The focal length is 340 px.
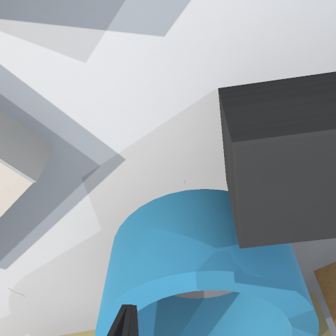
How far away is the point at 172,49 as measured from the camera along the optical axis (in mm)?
128

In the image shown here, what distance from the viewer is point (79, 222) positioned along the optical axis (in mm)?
179

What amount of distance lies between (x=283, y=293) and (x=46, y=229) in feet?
0.394

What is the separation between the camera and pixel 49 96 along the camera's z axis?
0.459 ft

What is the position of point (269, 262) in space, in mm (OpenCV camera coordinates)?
(40, 37, 136)

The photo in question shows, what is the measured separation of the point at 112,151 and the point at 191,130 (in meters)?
0.036

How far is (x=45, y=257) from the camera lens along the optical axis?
0.195 metres

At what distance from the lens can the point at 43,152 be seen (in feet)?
0.479

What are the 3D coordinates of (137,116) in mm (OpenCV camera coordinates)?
(-13, -21, 144)

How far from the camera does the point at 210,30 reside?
0.123m

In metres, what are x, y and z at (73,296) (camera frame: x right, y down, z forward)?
(-0.058, 0.079, 0.216)

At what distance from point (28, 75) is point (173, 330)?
152 millimetres

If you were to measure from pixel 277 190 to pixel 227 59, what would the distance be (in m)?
0.054

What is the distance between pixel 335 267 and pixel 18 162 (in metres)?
0.172

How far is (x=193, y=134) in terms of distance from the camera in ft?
0.486

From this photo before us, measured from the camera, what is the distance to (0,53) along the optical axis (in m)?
0.130

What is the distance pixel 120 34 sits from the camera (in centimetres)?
12.5

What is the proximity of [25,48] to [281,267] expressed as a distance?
0.425 ft
